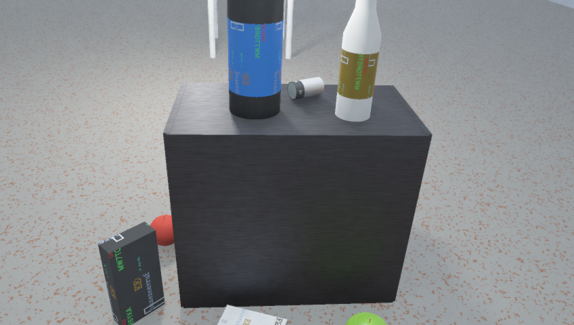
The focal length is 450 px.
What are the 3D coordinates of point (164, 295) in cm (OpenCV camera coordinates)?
(-24.3, 26.4, 90.2)

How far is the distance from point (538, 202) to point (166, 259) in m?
0.995

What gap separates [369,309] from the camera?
0.893 metres

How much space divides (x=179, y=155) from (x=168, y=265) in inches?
14.31

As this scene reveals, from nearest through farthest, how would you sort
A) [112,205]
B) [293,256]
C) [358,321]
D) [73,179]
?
1. [358,321]
2. [293,256]
3. [112,205]
4. [73,179]

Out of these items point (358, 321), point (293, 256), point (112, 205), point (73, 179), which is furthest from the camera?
point (73, 179)

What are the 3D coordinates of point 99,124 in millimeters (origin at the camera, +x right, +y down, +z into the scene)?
(-644, -129, 1556)

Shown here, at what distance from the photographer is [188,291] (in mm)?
855

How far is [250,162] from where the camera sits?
0.727 m

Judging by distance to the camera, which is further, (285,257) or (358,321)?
(285,257)

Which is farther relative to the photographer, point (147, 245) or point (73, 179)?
point (73, 179)

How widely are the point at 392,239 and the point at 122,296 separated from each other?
48.9 cm

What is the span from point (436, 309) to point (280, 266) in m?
0.329

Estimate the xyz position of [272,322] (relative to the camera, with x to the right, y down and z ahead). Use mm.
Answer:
(-26, 291, 824)

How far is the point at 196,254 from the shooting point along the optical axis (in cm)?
81.3

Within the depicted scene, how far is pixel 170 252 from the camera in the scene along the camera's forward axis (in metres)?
1.011

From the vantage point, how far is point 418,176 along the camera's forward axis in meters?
0.764

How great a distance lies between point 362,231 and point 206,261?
0.287 meters

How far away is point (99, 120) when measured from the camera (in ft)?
5.196

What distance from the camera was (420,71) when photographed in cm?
222.1

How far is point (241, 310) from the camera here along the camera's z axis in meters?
0.846

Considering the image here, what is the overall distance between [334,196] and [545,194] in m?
0.835
